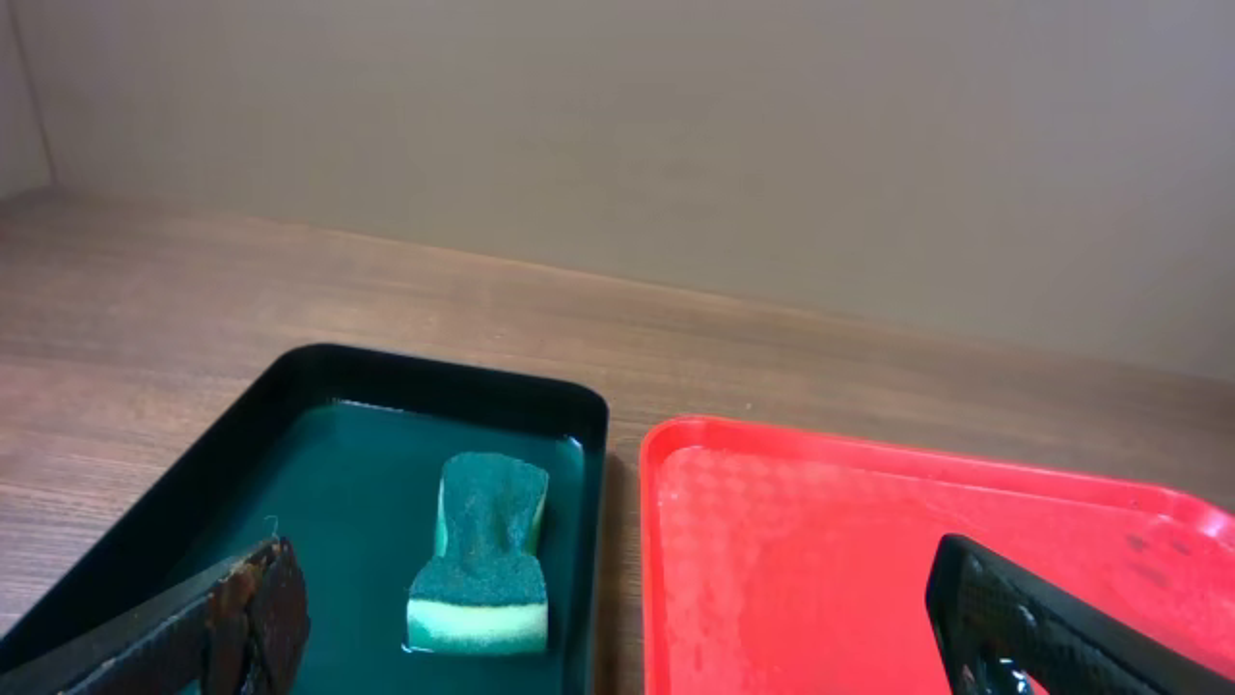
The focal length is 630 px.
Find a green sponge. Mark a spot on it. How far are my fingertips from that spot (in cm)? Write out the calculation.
Where the fingertips would meet: pixel (613, 571), depth: about 9.5 cm
Green sponge: pixel (477, 601), depth: about 24.6 cm
Ahead = object depth - fingertip depth = 24.6 - 9.5 = 15.1 cm
Right of the fingertips: about -5.5 cm
Down from the fingertips: about 6.5 cm
Total distance = sqrt(ahead^2 + right^2 + down^2) = sqrt(15.1^2 + (-5.5)^2 + 6.5^2) = 17.3 cm
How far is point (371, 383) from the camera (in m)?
0.367
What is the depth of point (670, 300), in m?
0.591
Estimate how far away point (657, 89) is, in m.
0.529
